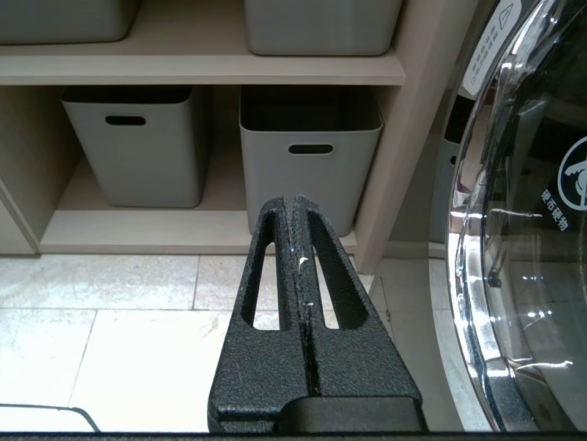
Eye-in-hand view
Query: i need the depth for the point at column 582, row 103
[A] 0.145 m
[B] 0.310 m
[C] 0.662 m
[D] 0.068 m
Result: [B]
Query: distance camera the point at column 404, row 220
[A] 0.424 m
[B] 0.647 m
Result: [B]
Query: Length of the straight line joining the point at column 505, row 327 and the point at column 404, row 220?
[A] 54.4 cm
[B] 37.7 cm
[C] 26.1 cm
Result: [C]
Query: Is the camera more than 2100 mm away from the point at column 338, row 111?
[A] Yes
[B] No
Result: [B]
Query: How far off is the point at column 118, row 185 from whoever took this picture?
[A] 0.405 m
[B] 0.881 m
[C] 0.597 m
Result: [B]
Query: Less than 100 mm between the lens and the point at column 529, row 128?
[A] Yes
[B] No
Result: [B]
